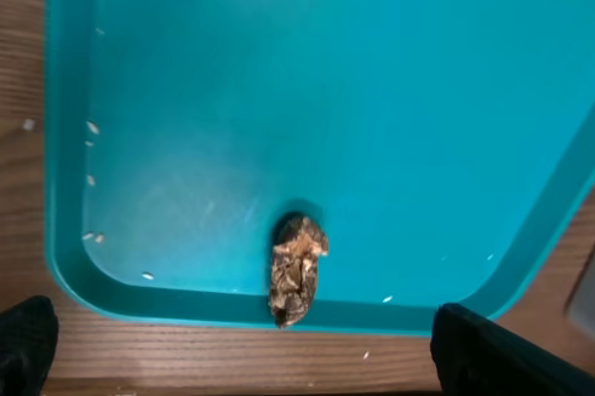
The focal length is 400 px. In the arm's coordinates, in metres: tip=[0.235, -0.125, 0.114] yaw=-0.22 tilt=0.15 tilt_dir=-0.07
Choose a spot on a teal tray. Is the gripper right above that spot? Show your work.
Teal tray: at (394, 99)
Spot straight below the gripper: (210, 146)
Offset right in the picture ≈ 0.096 m
Offset up in the picture ≈ 0.023 m
Picture right, in the arm's axes = (cos(yaw), sin(yaw)) = (cos(-0.22), sin(-0.22)) = (0.976, -0.218)
Picture up, in the arm's axes = (-sin(yaw), cos(yaw)) = (0.218, 0.976)
Move = offset right × picture right + offset up × picture up = 0.096 × (0.976, -0.218) + 0.023 × (0.218, 0.976) = (0.099, 0.002) m
Goal = tip + move = (0.235, -0.125) + (0.099, 0.002) = (0.334, -0.123) m
Distance to move = √(0.099² + 0.002²) = 0.099 m
Lined up (within 0.02 m)? 0.099 ≥ 0.02, so no
